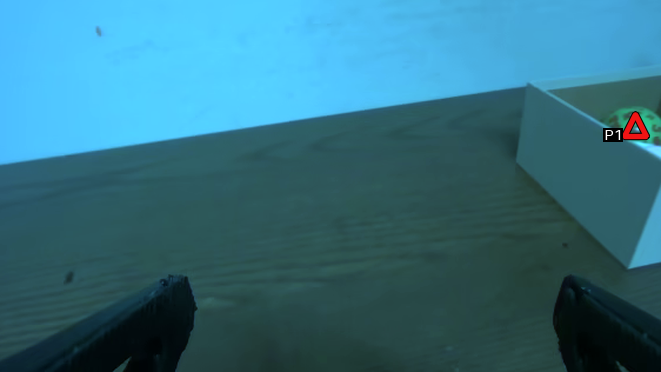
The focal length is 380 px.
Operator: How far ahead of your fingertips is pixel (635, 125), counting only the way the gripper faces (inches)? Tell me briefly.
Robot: Pixel (635, 125): 12.2 inches.
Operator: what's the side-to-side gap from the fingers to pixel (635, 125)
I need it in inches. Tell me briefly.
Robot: Estimate: 11.3 inches to the right.
